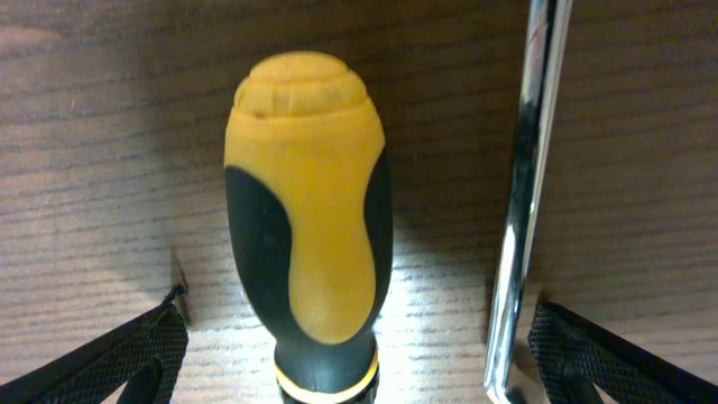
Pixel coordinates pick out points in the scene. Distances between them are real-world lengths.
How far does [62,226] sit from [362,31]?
8.6cm

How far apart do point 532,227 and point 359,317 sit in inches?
1.87

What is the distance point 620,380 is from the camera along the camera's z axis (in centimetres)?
6.4

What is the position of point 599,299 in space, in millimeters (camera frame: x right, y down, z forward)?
(61, 25, 91)

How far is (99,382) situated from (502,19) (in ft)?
0.334

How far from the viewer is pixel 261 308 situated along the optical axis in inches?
2.50

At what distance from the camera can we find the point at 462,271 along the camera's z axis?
8.9 centimetres

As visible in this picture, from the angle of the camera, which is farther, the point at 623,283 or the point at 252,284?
the point at 623,283

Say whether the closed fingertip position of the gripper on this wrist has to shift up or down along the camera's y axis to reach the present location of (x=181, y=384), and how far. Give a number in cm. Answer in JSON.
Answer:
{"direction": "down", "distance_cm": 2.0}

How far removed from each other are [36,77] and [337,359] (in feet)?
0.280

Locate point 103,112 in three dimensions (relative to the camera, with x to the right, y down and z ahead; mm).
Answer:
(-55, -19, 79)

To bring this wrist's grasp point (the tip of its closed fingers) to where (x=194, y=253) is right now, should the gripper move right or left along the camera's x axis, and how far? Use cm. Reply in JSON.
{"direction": "left", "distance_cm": 4.0}

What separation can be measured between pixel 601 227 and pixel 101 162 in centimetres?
11.6

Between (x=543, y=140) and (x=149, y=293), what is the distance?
103 mm

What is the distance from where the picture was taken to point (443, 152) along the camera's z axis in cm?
7.9

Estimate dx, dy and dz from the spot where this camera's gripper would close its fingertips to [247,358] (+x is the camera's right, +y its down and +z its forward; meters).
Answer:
(-0.031, 0.010, 0.009)

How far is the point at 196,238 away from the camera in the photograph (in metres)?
0.089

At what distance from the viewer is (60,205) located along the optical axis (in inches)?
3.45

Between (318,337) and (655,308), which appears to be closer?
(318,337)

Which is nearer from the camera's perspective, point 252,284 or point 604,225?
point 252,284

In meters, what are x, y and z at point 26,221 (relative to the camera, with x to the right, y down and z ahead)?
(-0.082, 0.005, 0.090)

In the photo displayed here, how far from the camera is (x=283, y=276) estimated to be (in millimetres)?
58

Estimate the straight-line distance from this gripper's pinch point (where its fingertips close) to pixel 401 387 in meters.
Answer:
0.026

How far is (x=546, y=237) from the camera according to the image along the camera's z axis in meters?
0.085

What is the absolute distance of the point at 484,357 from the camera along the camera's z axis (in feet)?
0.326
